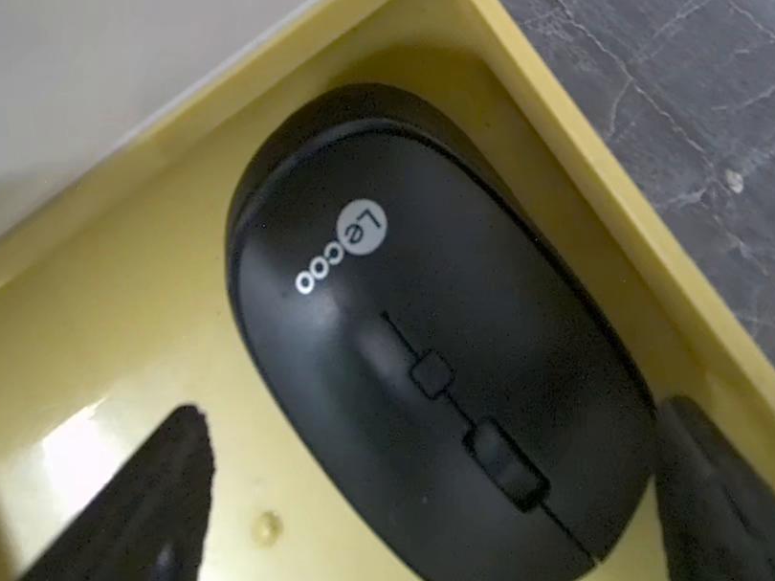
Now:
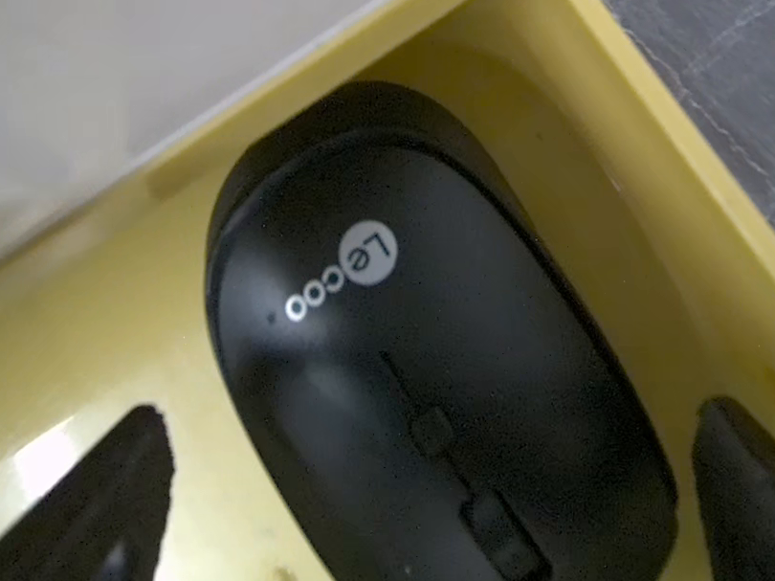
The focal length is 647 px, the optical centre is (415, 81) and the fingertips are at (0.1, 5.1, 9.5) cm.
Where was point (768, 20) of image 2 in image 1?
[706, 12]
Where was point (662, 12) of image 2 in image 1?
[610, 8]
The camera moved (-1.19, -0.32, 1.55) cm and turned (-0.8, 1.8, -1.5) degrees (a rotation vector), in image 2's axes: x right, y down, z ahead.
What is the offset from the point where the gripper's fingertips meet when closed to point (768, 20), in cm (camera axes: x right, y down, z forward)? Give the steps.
Same point in image 1: (706, 12)
Lens distortion: small
Corrected for the turn = (706, 12) rotated by (0.8, -1.8, 1.5) degrees = (684, 11)
Shift in x = 684 - 768 = -84 px
Pixels from centre = 684 - 415 = 269 px
Depth = (focal length * move right - pixels from centre * move ahead) / shift = (647 * (-1.19) - 269 * 1.55) / (-84) = (-769.93 - 416.95) / (-84) = -1186.88 / (-84) = 14.1 cm
Right of the camera = (x - centre x) * depth / focal length = (768 - 415) * 14.1 / 647 = 7.7 cm
Down from the camera = (y - centre y) * depth / focal length = (20 - 81) * 14.1 / 647 = -1.3 cm
Offset = (right, down, depth) - fingertips = (7.7, -1.3, 14.1) - (0.1, 5.1, 9.5) = (7.6, -6.4, 4.6) cm
If I closed now, would that point be between the fingertips? no
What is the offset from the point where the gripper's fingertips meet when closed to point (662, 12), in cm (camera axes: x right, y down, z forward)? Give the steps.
Same point in image 1: (610, 8)
Lens distortion: small
Corrected for the turn = (610, 8) rotated by (0.8, -1.8, 1.5) degrees = (590, 4)
Shift in x = 590 - 662 = -72 px
Pixels from centre = 590 - 415 = 175 px
Depth = (focal length * move right - pixels from centre * move ahead) / shift = (647 * (-1.19) - 175 * 1.55) / (-72) = (-769.93 - 271.25) / (-72) = -1041.18 / (-72) = 14.5 cm
Right of the camera = (x - centre x) * depth / focal length = (662 - 415) * 14.5 / 647 = 5.5 cm
Down from the camera = (y - centre y) * depth / focal length = (12 - 81) * 14.5 / 647 = -1.5 cm
Offset = (right, down, depth) - fingertips = (5.5, -1.5, 14.5) - (0.1, 5.1, 9.5) = (5.4, -6.6, 5.0) cm
If I closed now, would that point be between the fingertips? no
